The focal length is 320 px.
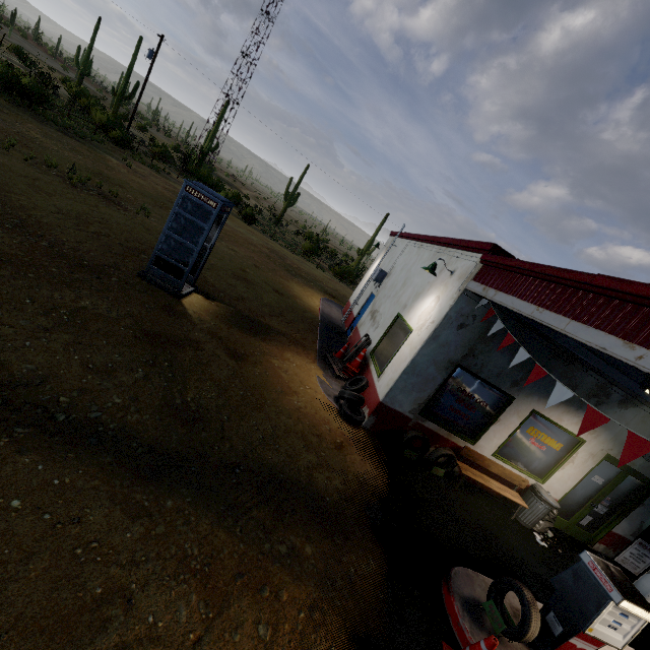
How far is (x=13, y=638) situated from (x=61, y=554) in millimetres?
587

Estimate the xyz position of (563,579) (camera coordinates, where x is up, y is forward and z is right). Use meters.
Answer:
(-3.61, 4.62, 3.38)

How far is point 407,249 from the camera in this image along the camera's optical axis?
12.7 metres

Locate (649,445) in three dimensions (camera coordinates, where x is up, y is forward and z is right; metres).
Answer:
(-1.11, 2.99, 2.98)

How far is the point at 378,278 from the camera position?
13.4 m

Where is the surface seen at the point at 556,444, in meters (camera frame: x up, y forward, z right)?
(-3.02, 8.23, 5.85)

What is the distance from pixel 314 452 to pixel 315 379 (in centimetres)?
291

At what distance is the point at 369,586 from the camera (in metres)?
4.32

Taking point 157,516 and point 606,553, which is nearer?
point 157,516

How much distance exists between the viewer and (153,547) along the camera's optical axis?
3.27 metres

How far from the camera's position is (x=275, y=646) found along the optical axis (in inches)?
124

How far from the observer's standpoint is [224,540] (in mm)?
3719

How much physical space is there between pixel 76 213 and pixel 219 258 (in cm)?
532

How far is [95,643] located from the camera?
2.51 m

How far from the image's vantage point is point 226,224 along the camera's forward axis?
22.1 m

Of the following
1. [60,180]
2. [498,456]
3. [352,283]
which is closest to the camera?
[498,456]

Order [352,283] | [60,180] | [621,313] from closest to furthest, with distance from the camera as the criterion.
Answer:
[621,313], [60,180], [352,283]

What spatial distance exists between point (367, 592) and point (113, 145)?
31.7 m

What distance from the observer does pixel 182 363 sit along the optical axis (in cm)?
618

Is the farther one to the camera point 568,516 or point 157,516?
point 568,516

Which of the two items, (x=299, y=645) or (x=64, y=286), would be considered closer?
(x=299, y=645)

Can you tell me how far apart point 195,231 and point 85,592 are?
6.99 m

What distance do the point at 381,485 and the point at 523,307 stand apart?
415cm
